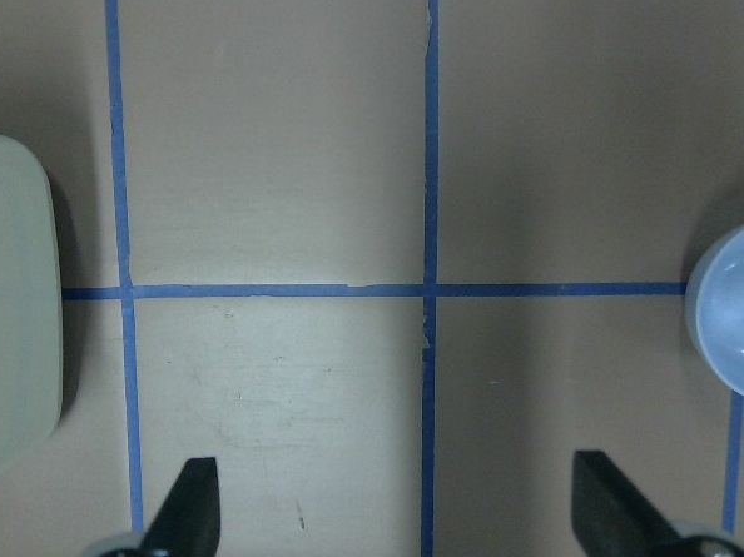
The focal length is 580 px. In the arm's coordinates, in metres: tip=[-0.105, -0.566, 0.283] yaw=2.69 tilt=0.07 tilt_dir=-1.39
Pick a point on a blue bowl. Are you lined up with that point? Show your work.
Blue bowl: at (714, 293)
Spot straight below the gripper: (380, 309)
Offset right in the image ≈ 0.251 m
Offset up in the image ≈ 0.009 m
Image right, in the arm's axes = (cos(yaw), sin(yaw)) = (cos(2.69), sin(2.69)) = (-0.900, 0.436)
Image up, in the arm's axes = (-sin(yaw), cos(yaw)) = (-0.436, -0.900)
Move = offset right * image right + offset up * image up = 0.251 * (-0.900, 0.436) + 0.009 * (-0.436, -0.900) = (-0.230, 0.101) m
Goal = tip + move = (-0.105, -0.566) + (-0.230, 0.101) = (-0.335, -0.465) m
Distance to move = sqrt((-0.230)^2 + 0.101^2) = 0.251 m
Lined up (within 0.02 m)? 0.251 >= 0.02, so no
